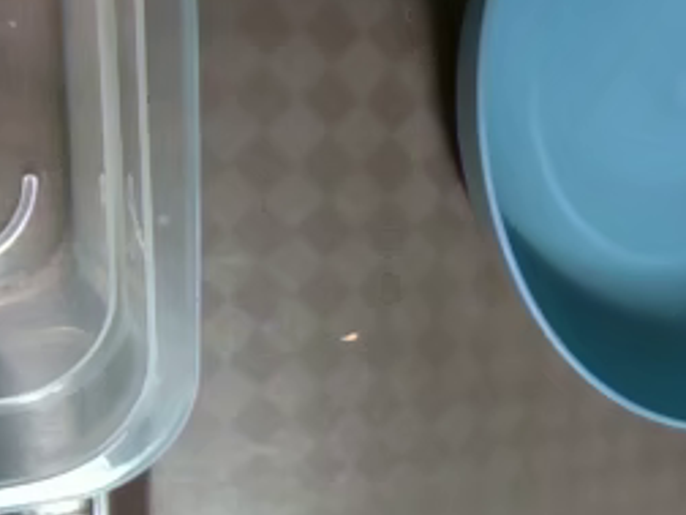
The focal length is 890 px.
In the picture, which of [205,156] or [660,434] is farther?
[660,434]

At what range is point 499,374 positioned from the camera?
276mm

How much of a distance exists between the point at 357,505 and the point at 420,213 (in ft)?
0.294

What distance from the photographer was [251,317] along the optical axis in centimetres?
24.6

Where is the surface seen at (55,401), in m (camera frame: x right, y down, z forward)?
(-0.048, 0.025, 0.162)

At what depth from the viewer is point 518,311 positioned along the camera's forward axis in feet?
0.901

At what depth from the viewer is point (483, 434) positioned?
0.915 ft

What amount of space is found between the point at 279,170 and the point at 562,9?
0.316 ft

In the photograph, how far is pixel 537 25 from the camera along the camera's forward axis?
253 millimetres

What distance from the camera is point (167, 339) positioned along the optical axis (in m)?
0.143

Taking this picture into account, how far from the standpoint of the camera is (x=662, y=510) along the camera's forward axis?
31.2 cm

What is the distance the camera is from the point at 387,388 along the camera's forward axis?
10.42 inches

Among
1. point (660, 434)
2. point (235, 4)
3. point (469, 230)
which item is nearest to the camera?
point (235, 4)

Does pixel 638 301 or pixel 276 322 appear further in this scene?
pixel 638 301

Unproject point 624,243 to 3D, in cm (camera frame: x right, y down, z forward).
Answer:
(9.3, -0.5, 28.1)

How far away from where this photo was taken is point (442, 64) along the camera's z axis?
25.1cm

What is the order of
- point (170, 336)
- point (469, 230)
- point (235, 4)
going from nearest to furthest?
point (170, 336) < point (235, 4) < point (469, 230)

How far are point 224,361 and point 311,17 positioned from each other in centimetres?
9.4

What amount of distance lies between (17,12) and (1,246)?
2.12 inches

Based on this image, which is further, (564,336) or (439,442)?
(439,442)

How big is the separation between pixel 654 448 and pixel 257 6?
7.91 inches

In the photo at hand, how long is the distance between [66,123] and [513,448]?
163 mm

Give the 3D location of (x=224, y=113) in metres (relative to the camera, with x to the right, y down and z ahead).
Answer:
(-0.029, -0.036, 0.234)
